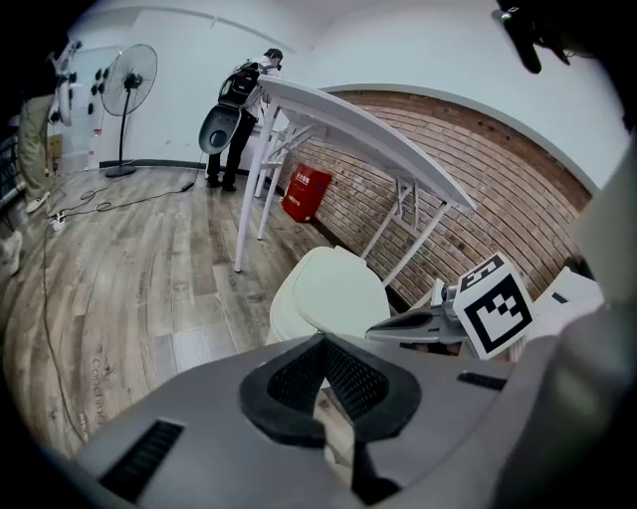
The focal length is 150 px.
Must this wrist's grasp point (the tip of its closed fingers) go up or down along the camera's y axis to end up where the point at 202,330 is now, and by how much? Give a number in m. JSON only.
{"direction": "down", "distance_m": 0.204}

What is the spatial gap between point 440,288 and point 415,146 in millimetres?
500

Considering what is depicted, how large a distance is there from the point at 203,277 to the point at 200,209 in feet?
2.32

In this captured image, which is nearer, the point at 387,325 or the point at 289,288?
the point at 387,325

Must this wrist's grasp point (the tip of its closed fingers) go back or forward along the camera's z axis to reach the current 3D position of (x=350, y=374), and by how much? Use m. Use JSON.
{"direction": "back", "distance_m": 0.035}

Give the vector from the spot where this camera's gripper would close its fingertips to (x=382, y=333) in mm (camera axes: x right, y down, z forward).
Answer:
(73, 46, 63)

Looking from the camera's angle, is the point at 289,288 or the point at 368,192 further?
the point at 368,192

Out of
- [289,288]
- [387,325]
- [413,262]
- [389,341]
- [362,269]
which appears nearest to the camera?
[389,341]

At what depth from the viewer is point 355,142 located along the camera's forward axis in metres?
0.52

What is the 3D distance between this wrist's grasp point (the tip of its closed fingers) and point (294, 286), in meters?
0.14

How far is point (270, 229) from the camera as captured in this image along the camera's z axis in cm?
113.7

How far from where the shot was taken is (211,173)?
1272 millimetres

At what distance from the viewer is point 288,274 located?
822 millimetres

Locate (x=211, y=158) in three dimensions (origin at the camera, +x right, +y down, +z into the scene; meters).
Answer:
(-1.118, -1.014, 1.188)

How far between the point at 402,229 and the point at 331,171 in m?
0.85

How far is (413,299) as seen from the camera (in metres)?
0.90

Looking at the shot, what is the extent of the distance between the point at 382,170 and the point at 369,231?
475 mm

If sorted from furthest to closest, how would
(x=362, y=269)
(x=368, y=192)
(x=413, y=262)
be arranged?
(x=368, y=192) > (x=413, y=262) > (x=362, y=269)

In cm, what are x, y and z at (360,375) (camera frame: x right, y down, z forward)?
(2.2, 6.5, 6.7)

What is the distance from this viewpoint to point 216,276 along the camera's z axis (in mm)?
605

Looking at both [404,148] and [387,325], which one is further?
[404,148]

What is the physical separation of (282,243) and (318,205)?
642 millimetres

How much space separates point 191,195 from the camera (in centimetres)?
103.2

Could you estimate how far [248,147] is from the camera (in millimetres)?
1814

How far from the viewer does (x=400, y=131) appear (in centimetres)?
82.4

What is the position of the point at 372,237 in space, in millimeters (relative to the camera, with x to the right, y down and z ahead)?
(399, -146, 1094)

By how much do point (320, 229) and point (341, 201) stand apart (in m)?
0.34
